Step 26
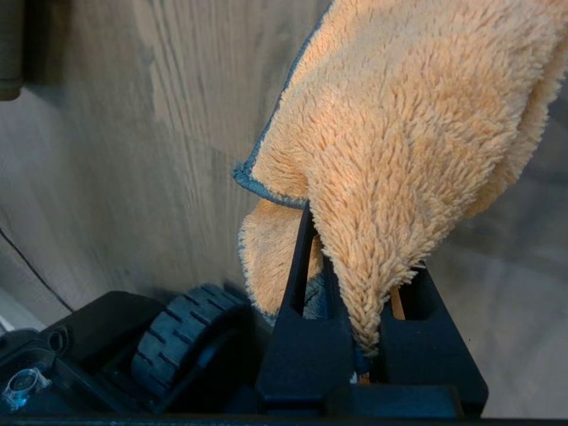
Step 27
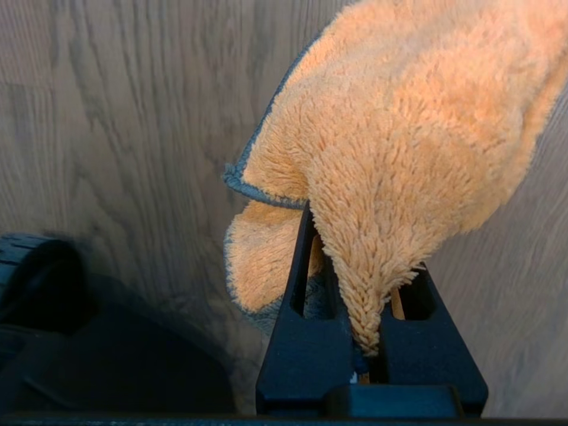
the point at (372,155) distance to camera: 0.086 m.
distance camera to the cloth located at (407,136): 0.084 m.
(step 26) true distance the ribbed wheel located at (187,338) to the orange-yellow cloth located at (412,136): 0.355 m.
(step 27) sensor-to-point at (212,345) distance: 0.552 m.
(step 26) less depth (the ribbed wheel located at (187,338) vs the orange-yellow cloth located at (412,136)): The orange-yellow cloth.
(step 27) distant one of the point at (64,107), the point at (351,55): The point at (64,107).
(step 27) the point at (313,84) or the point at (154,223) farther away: The point at (154,223).
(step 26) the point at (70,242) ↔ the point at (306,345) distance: 0.793 m.
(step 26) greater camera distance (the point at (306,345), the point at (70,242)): The point at (70,242).
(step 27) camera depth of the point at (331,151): 0.093 m.
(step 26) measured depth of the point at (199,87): 0.326 m.
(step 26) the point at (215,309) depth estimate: 0.415 m.
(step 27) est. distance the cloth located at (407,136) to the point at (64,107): 0.446 m.
